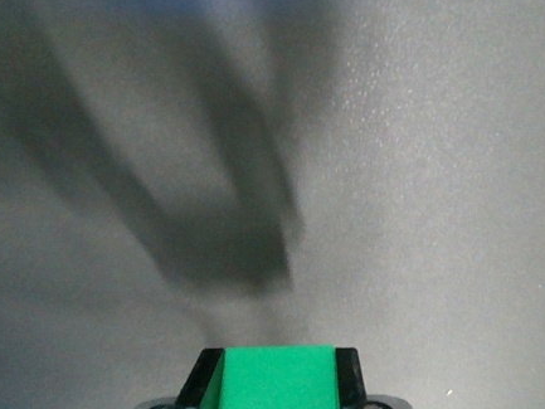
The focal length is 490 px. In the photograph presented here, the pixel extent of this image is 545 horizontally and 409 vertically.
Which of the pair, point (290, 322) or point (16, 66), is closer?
point (16, 66)

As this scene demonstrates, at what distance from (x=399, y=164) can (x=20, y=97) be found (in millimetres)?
107

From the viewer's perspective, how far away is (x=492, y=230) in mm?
173

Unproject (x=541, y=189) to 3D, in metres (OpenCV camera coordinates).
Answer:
(0.093, -0.005, 0.160)

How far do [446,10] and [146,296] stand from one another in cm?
13.9

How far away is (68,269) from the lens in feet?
0.571

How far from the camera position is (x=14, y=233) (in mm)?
162

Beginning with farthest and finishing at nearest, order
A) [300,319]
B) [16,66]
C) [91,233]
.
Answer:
[300,319]
[91,233]
[16,66]

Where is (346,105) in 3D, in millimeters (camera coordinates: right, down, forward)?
(21, -28, 136)

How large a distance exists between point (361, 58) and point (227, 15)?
0.036 meters

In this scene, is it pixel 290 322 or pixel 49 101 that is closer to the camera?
pixel 49 101

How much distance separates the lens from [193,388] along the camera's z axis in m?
0.134

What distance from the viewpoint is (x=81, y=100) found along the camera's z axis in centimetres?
13.2

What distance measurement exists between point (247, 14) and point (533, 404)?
27.3cm

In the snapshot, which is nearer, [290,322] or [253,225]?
[253,225]

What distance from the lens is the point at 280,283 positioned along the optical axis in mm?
185

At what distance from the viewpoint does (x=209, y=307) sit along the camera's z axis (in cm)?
19.2

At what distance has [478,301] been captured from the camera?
0.658ft

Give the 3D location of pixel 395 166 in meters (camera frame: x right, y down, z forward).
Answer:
(0.039, -0.012, 0.151)

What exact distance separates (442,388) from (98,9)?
0.234m

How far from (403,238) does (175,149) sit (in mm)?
85

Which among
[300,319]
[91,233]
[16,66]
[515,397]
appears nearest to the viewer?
[16,66]

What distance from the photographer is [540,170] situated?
15.5 cm
